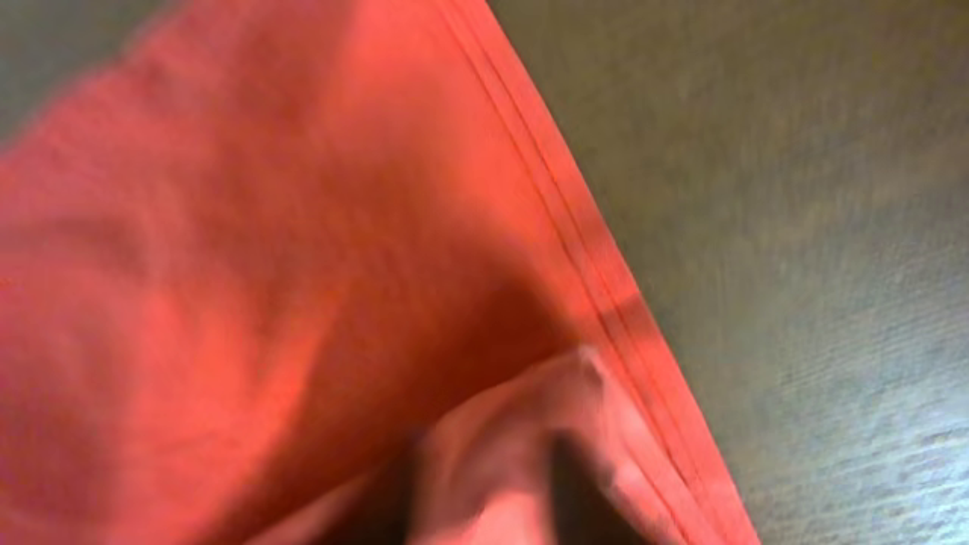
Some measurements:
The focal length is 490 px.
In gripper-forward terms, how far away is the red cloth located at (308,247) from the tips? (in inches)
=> 3.9 inches forward.
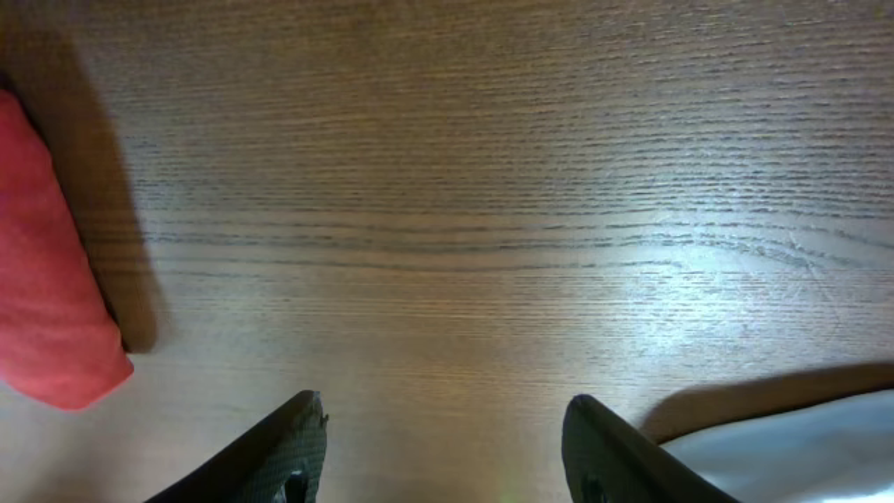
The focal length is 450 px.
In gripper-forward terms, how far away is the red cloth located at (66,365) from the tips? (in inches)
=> 4.4 inches forward.
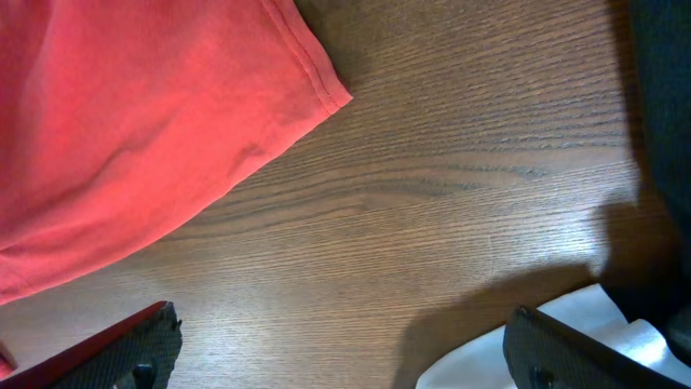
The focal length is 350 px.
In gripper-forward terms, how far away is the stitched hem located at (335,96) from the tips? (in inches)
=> 5.0 inches forward.
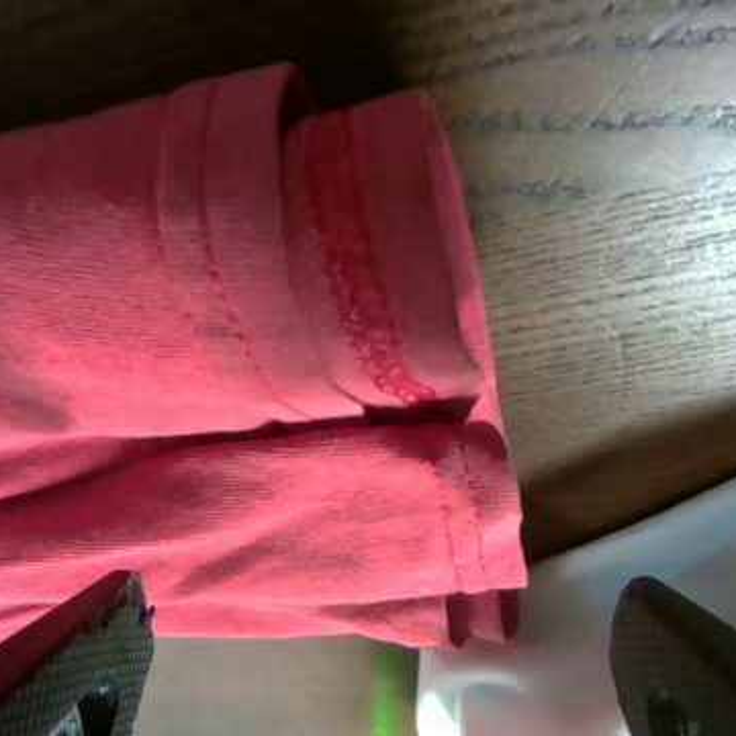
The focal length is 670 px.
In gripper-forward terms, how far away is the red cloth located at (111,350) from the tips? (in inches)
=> 0.4 inches forward.
